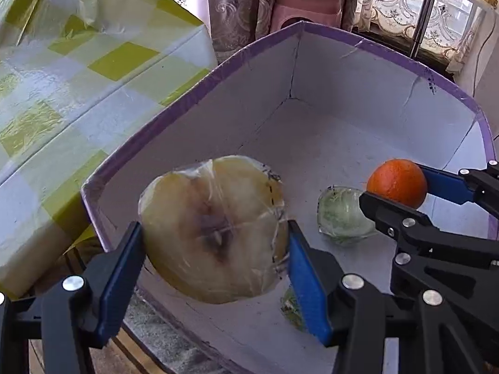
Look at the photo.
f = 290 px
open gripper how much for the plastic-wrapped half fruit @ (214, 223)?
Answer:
I'd say 5.5 cm.
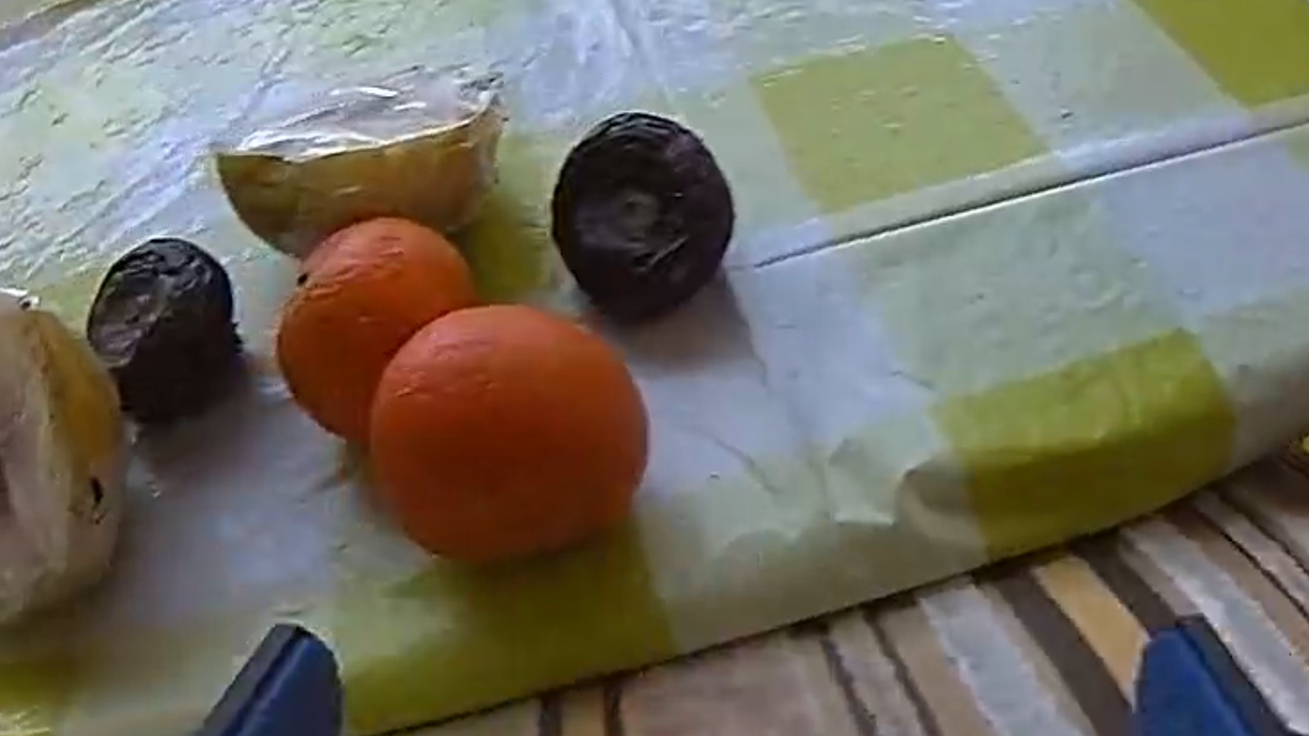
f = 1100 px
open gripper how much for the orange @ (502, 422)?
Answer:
I'd say 4.3 cm.
